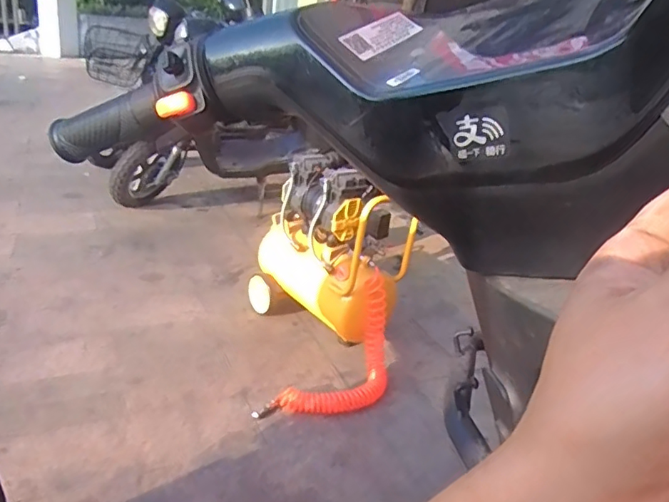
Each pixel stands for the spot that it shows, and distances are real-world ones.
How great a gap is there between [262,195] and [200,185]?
343 mm

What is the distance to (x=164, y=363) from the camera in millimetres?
1521

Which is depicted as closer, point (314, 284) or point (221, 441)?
point (221, 441)

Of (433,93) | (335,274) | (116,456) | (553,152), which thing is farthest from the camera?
(335,274)

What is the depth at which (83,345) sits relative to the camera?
1526 mm

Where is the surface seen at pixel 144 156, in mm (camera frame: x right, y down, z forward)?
(-814, -405, 2332)

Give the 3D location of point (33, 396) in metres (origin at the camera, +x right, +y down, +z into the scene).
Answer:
(-0.727, 0.353, 1.316)

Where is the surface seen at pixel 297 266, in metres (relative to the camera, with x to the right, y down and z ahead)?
(-0.120, 0.050, 1.773)

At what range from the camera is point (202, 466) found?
1223 mm

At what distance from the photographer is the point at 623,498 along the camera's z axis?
15.1 cm

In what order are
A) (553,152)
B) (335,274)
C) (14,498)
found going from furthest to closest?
(335,274), (14,498), (553,152)

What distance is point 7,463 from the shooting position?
1.139 m

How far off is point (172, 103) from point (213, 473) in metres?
1.035

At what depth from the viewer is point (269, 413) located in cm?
139.2

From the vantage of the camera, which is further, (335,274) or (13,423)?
(335,274)

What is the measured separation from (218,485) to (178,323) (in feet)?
2.198

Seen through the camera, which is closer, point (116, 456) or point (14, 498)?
point (14, 498)

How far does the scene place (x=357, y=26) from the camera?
345 millimetres

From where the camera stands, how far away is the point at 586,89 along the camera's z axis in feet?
0.759

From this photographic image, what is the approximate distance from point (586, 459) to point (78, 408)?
4.534 feet

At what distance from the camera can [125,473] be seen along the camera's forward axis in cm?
116.6

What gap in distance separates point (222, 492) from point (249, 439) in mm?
181

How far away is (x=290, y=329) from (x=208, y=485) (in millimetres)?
665
